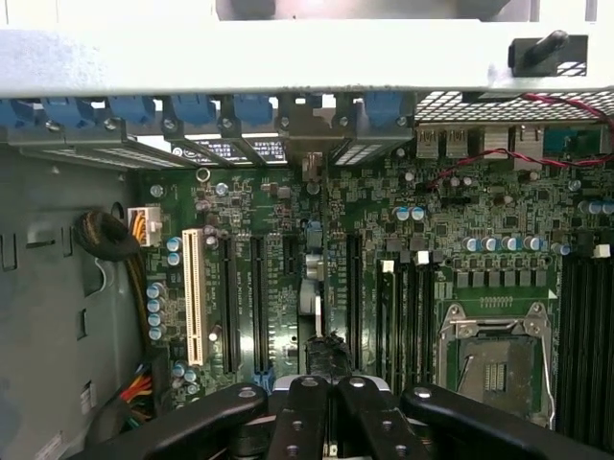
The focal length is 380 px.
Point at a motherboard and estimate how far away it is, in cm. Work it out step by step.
Location: (432, 268)
Edges: (146, 259), (563, 281)
Apparent size = √((563 − 146)² + (281 − 259)²) = 418 px
Actual size ≈ 27.6 cm
Distance from the camera = focal length × actual size / apparent size = 380 × 27.6 / 418 = 25.1 cm
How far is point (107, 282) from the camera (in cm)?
20.1
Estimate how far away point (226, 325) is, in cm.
24.6
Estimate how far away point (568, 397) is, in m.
0.255
